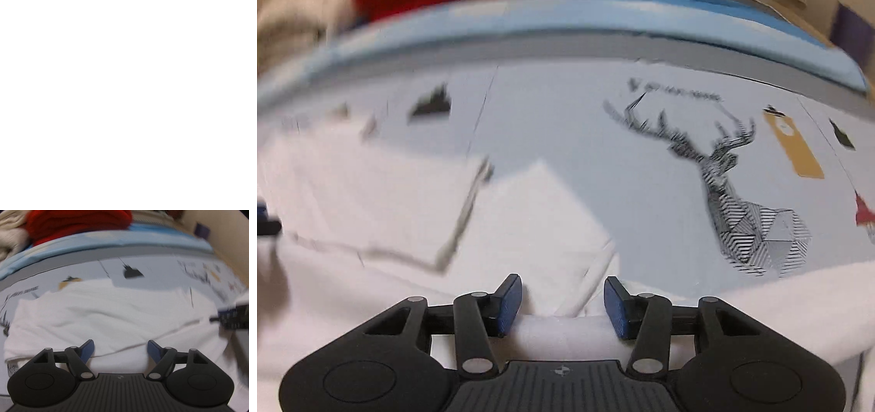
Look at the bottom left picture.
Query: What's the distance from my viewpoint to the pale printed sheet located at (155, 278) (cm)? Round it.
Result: 31 cm.
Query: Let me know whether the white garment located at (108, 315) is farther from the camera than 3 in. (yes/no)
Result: Yes.
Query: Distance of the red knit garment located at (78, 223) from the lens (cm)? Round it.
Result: 41 cm.
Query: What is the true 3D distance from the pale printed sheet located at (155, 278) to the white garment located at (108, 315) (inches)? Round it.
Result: 8 in.
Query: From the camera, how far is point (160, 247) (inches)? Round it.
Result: 18 in.
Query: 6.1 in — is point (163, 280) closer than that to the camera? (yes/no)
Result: No.
